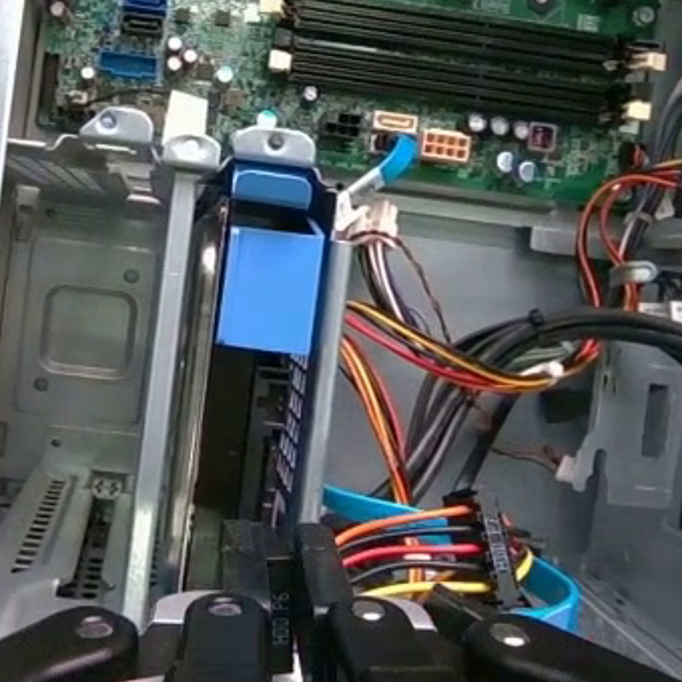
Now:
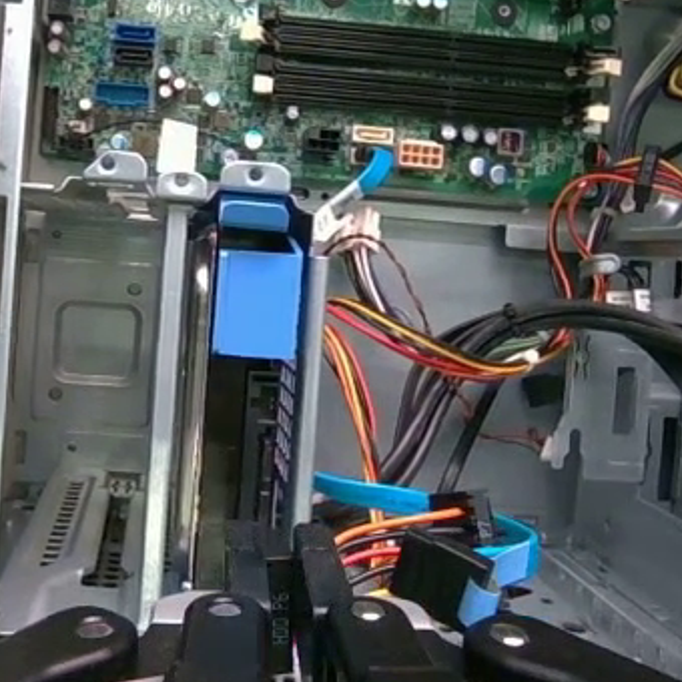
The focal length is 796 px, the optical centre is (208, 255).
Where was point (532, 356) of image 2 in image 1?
[556, 368]
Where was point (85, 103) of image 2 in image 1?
[87, 72]
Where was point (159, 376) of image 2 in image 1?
[155, 366]
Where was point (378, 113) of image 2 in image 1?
[401, 99]
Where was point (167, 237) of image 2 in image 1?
[171, 211]
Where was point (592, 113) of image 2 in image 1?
[632, 110]
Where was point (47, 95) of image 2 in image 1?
[46, 61]
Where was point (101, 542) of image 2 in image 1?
[81, 548]
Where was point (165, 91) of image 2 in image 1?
[174, 63]
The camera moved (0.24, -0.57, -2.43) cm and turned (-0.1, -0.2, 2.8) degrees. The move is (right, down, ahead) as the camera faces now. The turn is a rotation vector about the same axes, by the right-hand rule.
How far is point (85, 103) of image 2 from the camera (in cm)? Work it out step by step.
In image 1: (87, 72)
Lens distortion: small
Corrected for the turn = (87, 72) rotated by (0.1, 0.2, -2.8) degrees = (81, 77)
Parallax in y = 77 - 103 = -26 px
Pixels from centre = 77 - 255 = -178 px
Depth = (focal length · move down - pixels from centre · move ahead) / parallax = (796 · (-0.57) - (-178) · (-2.43)) / (-26) = (-453.72 - 432.54) / (-26) = -886.26 / (-26) = 34.1 cm
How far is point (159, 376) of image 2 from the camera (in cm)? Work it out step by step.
In image 1: (155, 366)
Lens distortion: small
Corrected for the turn = (155, 366) rotated by (0.1, 0.2, -2.8) degrees = (163, 367)
Parallax in y = 367 - 376 = -9 px, too small to triangulate
Depth ≈ 20.5 cm
